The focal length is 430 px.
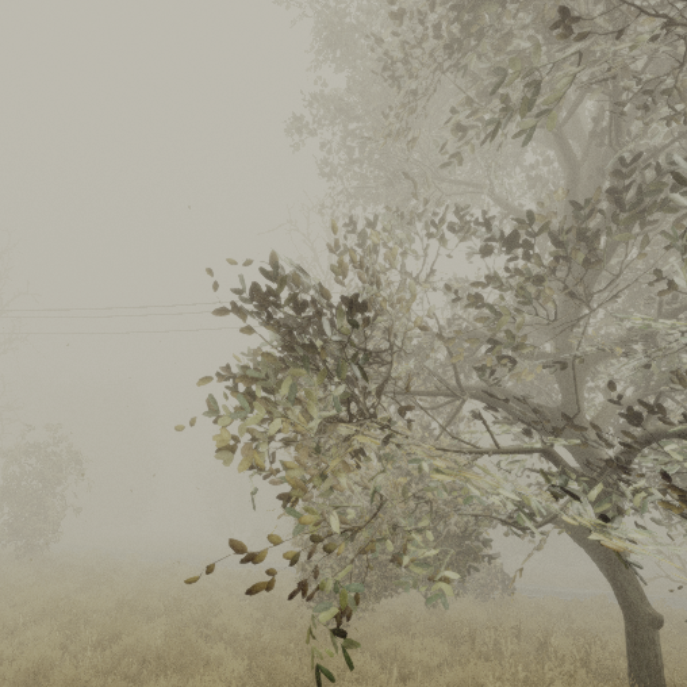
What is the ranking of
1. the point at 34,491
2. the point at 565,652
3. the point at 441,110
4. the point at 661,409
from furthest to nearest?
the point at 34,491 > the point at 441,110 > the point at 565,652 > the point at 661,409

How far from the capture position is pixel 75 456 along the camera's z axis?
1712 centimetres

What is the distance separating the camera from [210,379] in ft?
12.4

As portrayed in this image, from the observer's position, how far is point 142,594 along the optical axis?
9952mm

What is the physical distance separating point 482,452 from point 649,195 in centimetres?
307

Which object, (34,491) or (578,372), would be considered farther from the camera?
(34,491)

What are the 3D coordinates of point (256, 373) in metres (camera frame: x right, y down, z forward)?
(-0.78, 0.28, 3.72)

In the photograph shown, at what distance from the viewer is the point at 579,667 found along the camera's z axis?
22.7 ft

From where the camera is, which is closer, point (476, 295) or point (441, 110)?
point (476, 295)

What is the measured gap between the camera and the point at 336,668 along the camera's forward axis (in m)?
5.59

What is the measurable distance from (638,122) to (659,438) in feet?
26.3

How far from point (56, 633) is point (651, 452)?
37.7ft

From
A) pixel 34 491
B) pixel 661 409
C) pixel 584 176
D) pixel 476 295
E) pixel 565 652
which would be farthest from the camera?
pixel 34 491

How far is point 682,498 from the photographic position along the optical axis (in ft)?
13.6

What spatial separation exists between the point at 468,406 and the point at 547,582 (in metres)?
17.4

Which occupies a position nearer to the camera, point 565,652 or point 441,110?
point 565,652

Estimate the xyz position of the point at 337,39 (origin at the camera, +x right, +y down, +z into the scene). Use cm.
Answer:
(-20, -670, 1015)

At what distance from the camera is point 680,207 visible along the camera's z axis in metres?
6.03
